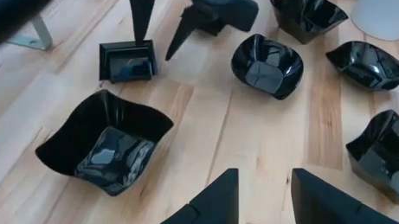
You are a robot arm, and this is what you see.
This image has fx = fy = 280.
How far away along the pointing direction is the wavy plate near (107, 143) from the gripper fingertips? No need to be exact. Moving straight along its axis, the tool tip reaches the level of the wavy plate near (107, 143) after 6 inches.
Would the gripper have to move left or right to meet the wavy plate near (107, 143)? In the photo, the wavy plate near (107, 143) is found to the left of the gripper.
